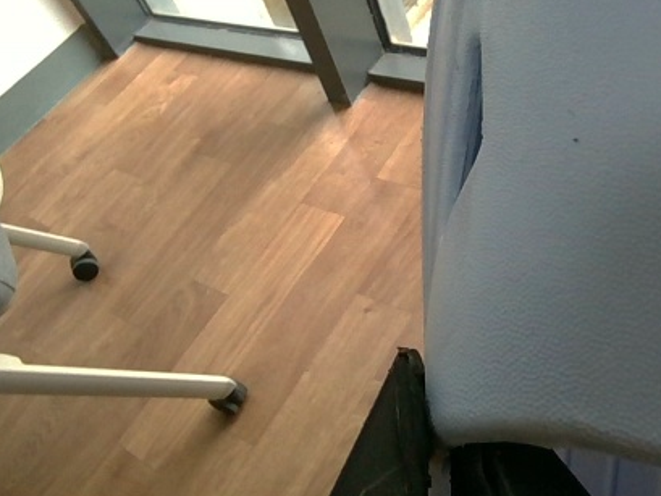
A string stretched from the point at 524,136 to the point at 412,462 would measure 3.9 cm.
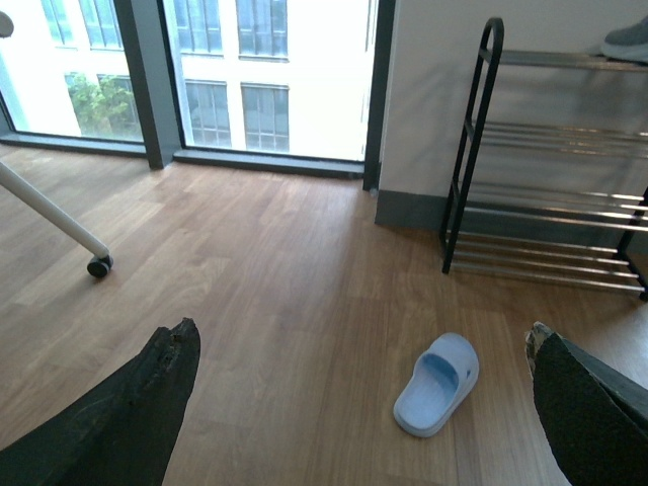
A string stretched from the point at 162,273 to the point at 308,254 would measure 36.3 cm.
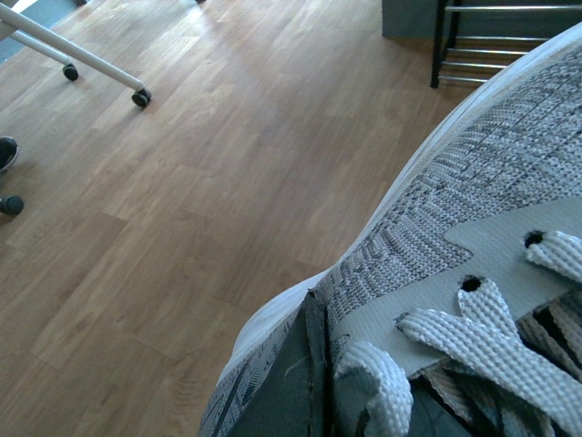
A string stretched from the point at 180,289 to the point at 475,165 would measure 68.6 cm.
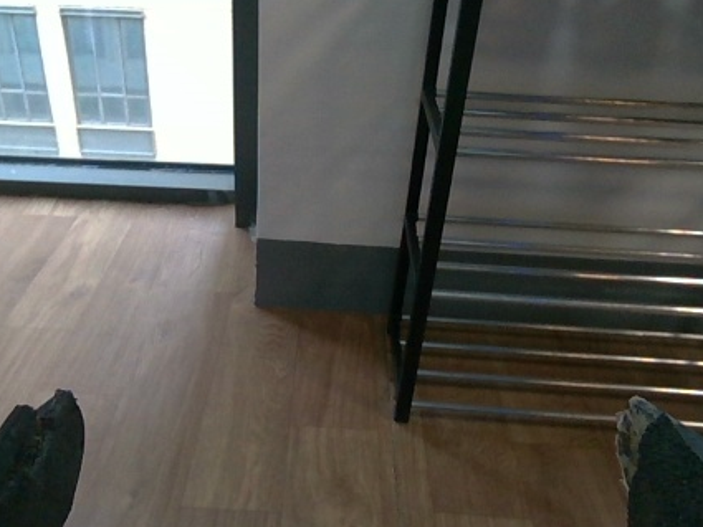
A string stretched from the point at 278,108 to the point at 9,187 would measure 75.3 cm.
